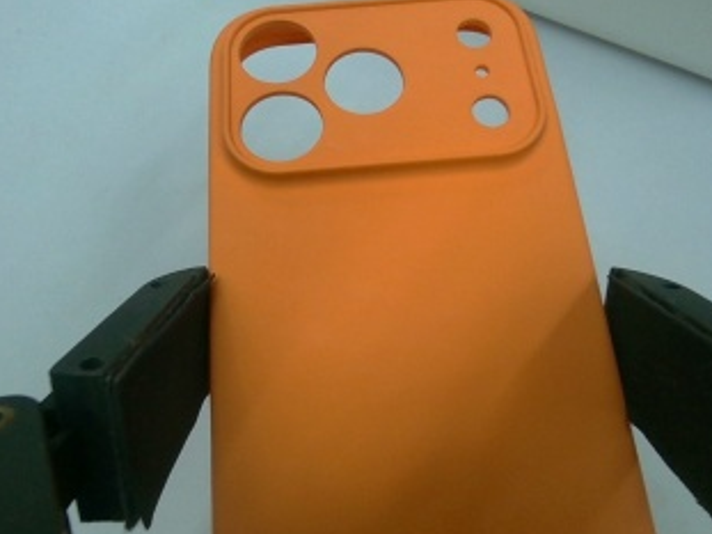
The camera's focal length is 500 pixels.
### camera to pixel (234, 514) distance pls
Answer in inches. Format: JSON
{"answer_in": 3.1}

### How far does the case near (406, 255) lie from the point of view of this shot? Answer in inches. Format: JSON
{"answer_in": 3.4}

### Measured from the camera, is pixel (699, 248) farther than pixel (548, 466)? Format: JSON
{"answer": true}

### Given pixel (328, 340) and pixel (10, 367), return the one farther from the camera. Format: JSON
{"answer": "pixel (10, 367)"}

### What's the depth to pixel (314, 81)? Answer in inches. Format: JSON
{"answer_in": 3.8}

